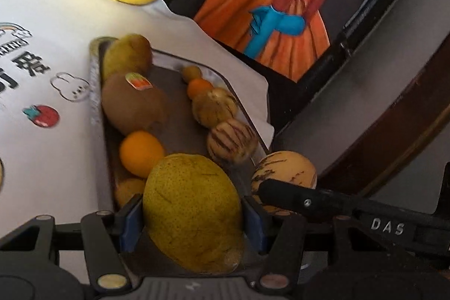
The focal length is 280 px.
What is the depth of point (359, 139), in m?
0.88
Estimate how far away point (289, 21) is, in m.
0.93
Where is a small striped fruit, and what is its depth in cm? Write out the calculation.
Pixel: (231, 140)
Edges: (221, 122), (241, 162)
Size in pixels = √((241 - 221)² + (162 - 122)²) = 45 px
True size ≈ 4.2 cm
Depth = focal length × true size / size in pixels = 280 × 4.2 / 45 = 26.1 cm
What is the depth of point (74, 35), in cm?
30.5
